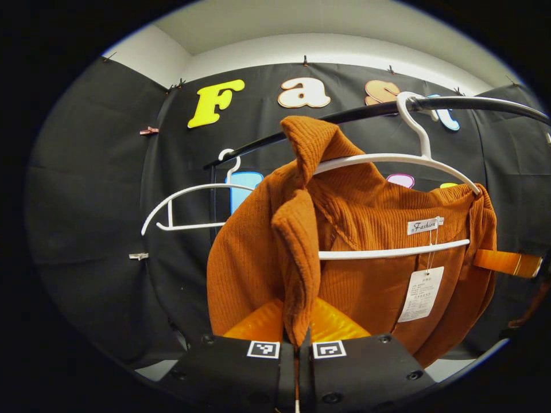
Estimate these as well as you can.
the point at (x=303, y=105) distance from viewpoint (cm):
69.3
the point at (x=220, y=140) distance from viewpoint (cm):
74.7
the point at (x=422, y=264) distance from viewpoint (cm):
15.2
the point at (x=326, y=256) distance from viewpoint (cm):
14.5
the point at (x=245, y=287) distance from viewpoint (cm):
12.1
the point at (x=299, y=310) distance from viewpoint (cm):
8.7
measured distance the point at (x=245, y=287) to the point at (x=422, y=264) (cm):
19.3
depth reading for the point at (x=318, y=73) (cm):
67.9
